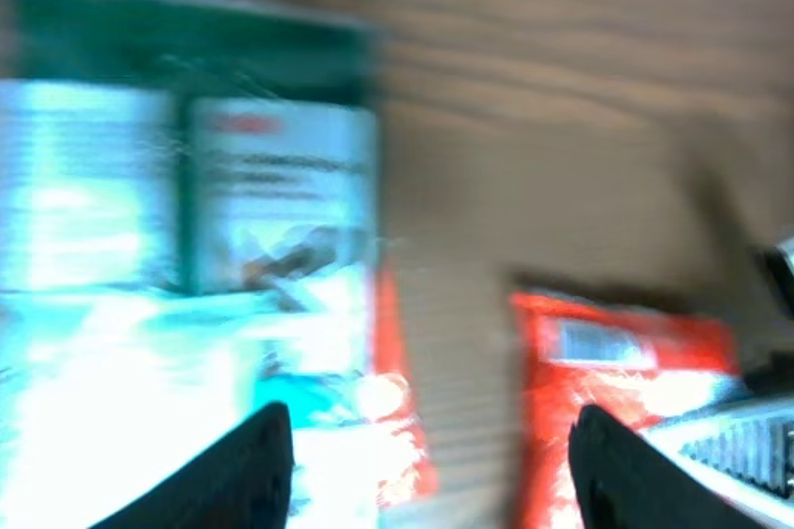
Figure out the distance from the fingertips to the red snack bag near (x=641, y=361).
A. 0.31 meters
B. 0.11 meters
C. 0.18 meters

C. 0.18 meters

